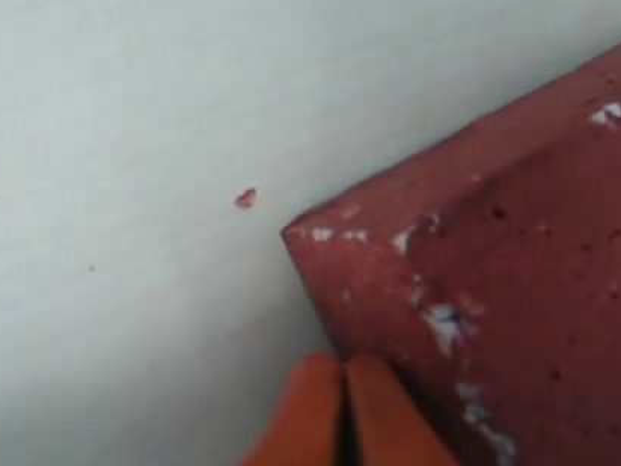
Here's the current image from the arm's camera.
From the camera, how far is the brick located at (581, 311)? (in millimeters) 104 millimeters
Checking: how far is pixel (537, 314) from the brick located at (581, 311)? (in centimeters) 0.8 centimeters
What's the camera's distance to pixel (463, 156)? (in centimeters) 12.3 centimeters
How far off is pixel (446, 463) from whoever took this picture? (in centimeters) 8.3 centimeters
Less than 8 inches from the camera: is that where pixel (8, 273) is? Yes
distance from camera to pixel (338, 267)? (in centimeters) 11.7 centimeters
